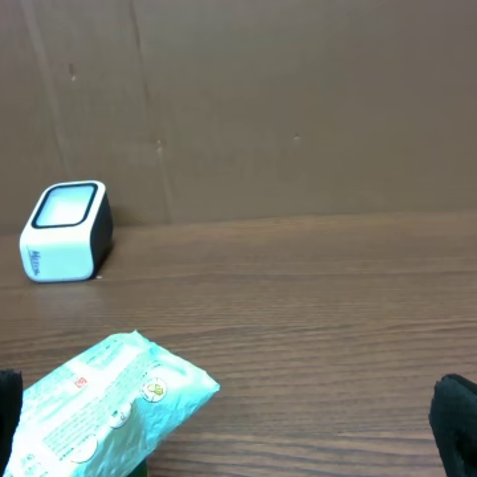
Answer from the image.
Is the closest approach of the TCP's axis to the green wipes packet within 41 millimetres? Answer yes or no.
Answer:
no
